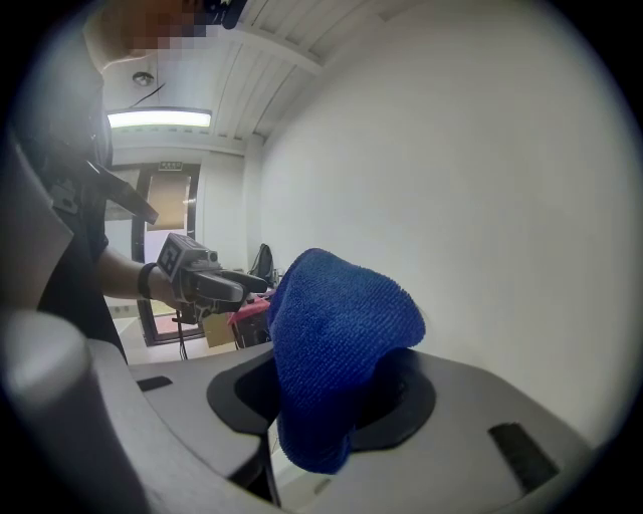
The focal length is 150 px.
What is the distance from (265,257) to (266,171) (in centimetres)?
95.4

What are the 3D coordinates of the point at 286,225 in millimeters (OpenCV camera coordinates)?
(-272, -231, 1117)

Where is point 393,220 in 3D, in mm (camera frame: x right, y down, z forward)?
(224, -113, 451)

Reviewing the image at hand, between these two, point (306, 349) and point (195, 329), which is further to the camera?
point (195, 329)

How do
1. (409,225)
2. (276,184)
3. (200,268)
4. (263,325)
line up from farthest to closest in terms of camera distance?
1. (276,184)
2. (263,325)
3. (409,225)
4. (200,268)

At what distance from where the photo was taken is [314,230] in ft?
2.678

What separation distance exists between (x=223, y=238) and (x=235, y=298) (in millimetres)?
2039

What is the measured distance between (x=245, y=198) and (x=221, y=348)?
1.871 m

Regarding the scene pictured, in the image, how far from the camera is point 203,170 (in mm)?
1565

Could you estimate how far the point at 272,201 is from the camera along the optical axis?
135.7cm

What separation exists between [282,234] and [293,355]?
3.861ft

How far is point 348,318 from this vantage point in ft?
0.217

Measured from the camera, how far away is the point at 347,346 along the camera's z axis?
6.4 centimetres

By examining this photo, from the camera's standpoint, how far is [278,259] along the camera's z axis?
1280 millimetres

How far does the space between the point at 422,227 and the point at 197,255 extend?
523 millimetres

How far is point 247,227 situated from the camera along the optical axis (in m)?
1.704

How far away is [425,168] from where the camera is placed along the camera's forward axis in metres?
0.348

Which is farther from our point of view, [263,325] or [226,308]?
[263,325]

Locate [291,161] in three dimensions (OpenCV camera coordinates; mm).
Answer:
(-229, -702, 1005)

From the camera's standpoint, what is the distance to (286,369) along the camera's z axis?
0.067m

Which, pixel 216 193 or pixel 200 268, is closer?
pixel 200 268

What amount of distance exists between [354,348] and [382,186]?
530 mm

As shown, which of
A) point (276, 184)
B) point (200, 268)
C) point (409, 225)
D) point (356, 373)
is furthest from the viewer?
point (276, 184)
